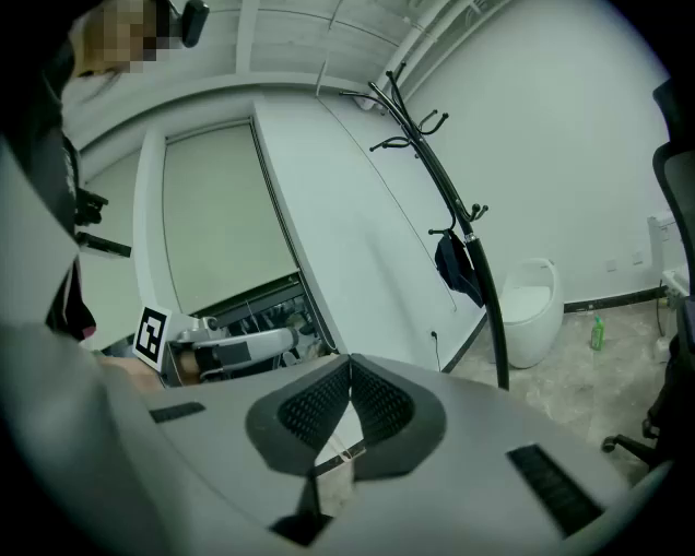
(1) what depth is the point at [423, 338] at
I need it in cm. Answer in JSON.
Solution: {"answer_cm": 107.4}
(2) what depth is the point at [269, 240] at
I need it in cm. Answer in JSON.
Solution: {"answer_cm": 98.4}
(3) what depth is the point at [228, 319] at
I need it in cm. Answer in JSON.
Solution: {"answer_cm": 87.7}
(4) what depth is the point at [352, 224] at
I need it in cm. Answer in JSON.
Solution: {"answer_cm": 99.1}
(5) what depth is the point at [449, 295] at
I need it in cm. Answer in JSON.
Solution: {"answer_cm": 125.2}
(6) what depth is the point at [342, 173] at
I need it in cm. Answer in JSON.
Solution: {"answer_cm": 102.6}
